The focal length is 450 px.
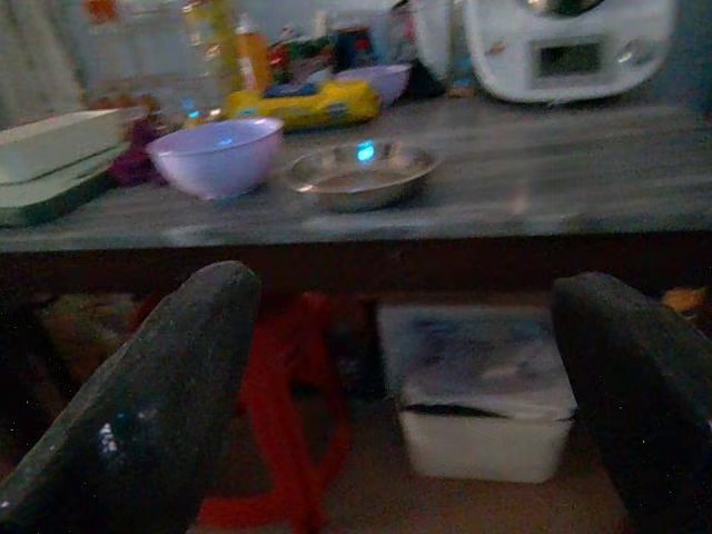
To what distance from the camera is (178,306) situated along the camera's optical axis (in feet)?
0.246

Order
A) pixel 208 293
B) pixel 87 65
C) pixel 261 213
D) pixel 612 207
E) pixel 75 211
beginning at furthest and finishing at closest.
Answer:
1. pixel 87 65
2. pixel 75 211
3. pixel 261 213
4. pixel 612 207
5. pixel 208 293

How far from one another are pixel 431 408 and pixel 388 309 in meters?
0.227

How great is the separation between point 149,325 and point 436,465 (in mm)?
984

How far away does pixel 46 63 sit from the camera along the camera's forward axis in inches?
40.05

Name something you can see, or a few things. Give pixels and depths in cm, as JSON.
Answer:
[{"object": "white lidded bin", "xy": [484, 412], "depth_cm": 82.5}]

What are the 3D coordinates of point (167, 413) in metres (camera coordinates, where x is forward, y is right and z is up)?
(0.061, -0.025, -0.020)

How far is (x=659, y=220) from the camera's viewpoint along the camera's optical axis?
35.0 centimetres

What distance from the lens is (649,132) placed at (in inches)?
20.67

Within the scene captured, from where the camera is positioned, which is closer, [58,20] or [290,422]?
[290,422]

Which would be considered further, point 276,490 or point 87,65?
point 87,65

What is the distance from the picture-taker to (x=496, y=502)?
88.2 cm

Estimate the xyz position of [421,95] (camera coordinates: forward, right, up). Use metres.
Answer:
(0.862, 0.126, 0.318)

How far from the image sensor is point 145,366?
0.202 ft

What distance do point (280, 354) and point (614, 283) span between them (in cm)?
66.4

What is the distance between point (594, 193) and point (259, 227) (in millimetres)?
299

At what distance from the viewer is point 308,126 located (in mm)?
713

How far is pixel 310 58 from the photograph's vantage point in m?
0.847
